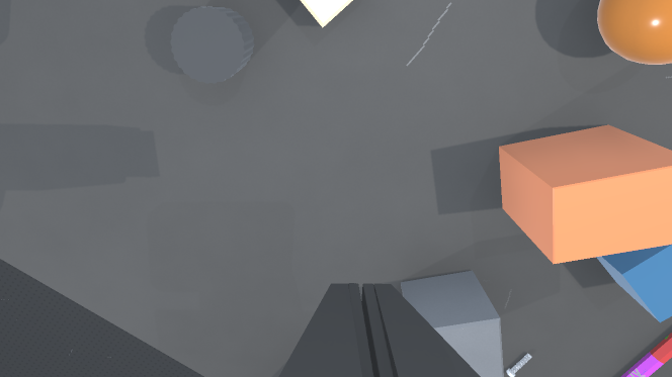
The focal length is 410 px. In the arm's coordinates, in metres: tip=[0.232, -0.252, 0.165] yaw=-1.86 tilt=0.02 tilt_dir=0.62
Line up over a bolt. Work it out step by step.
Bolt: pixel (518, 365)
Going straight down, the gripper lands at: (335, 134)
Offset right in the picture ~ 0.112 m
Offset up in the picture ~ -0.139 m
Picture right, in the arm's axes = (cos(yaw), sin(yaw)) = (cos(-1.86), sin(-1.86)) = (-0.285, -0.958)
Picture up, in the arm's axes = (-sin(yaw), cos(yaw)) = (0.958, -0.285)
Move = offset right * picture right + offset up * picture up = 0.112 * (-0.285, -0.958) + (-0.139) * (0.958, -0.285) = (-0.165, -0.068) m
Goal = tip + move = (0.232, -0.252) + (-0.165, -0.068) = (0.067, -0.320) m
Distance to move = sqrt((-0.165)**2 + (-0.068)**2) = 0.178 m
Lined up to begin with (within 0.02 m)? 0.178 >= 0.02, so no
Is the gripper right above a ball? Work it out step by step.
Ball: pixel (642, 8)
Going straight down, the gripper lands at: (335, 134)
Offset right in the picture ~ 0.104 m
Offset up in the picture ~ 0.057 m
Picture right, in the arm's axes = (cos(yaw), sin(yaw)) = (cos(-1.86), sin(-1.86)) = (-0.285, -0.958)
Picture up, in the arm's axes = (-sin(yaw), cos(yaw)) = (0.958, -0.285)
Move = offset right * picture right + offset up * picture up = 0.104 * (-0.285, -0.958) + 0.057 * (0.958, -0.285) = (0.025, -0.116) m
Goal = tip + move = (0.232, -0.252) + (0.025, -0.116) = (0.257, -0.368) m
Distance to move = sqrt(0.025**2 + (-0.116)**2) = 0.119 m
Lined up (within 0.02 m)? 0.119 >= 0.02, so no
